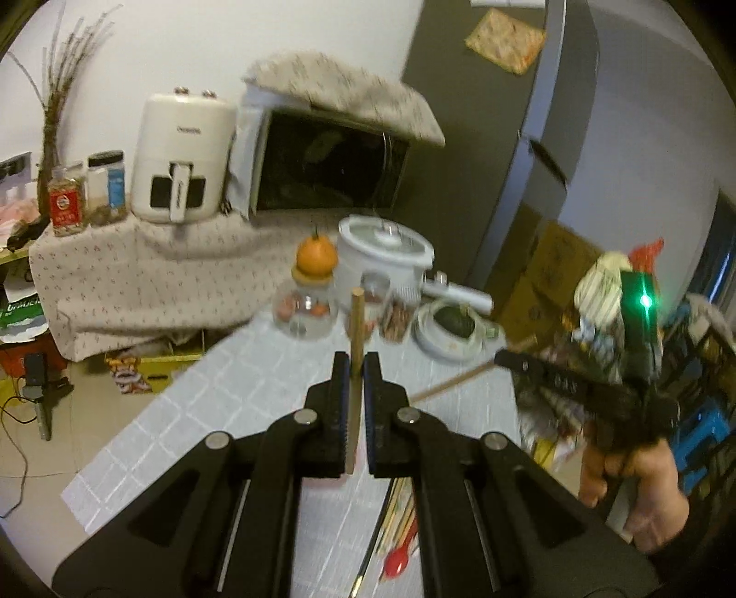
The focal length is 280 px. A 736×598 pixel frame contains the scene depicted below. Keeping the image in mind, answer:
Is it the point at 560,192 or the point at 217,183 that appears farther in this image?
the point at 560,192

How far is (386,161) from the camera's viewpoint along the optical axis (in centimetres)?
74.0

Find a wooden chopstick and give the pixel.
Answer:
(355, 331)

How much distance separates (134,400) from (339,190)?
2.592ft

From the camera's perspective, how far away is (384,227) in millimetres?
648

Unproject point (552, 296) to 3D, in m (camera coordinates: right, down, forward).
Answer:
(0.853, 0.025, 1.006)

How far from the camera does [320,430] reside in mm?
76

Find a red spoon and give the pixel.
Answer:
[396,558]

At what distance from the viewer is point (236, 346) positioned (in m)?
0.496

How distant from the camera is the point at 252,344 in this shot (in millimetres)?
514

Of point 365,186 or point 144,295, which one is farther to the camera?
point 365,186

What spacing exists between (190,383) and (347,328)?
35.3cm

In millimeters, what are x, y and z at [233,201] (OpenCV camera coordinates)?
(-308, -224, 644)

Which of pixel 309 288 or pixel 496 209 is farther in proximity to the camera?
pixel 496 209

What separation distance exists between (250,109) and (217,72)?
241 mm

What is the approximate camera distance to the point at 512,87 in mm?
609

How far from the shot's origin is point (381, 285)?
1.772 ft

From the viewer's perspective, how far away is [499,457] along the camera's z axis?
0.184 feet

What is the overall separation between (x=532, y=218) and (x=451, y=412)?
79.8cm

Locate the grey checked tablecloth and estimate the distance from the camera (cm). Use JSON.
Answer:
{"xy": [239, 363], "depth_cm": 46.6}
